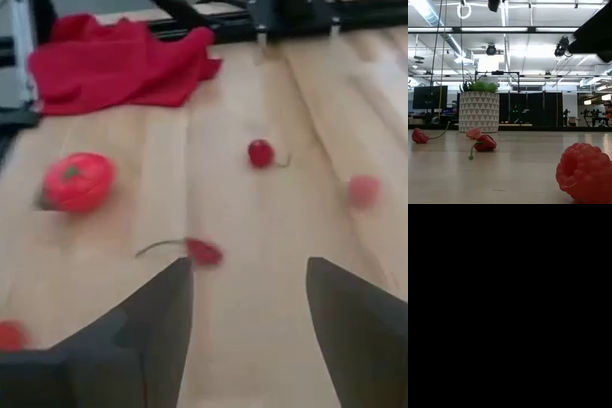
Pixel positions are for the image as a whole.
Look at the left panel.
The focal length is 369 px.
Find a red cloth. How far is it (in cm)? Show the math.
Pixel: (123, 61)
Edge pixels: (28, 68), (208, 54)
Size in the image = √((208 - 28)² + (68 - 54)²) = 181 px
Actual size ≈ 22.8 cm
Depth = focal length × actual size / size in the image = 369 × 22.8 / 181 = 46.5 cm
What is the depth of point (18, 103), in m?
0.47
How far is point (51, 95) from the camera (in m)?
0.45
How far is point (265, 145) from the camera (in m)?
0.35
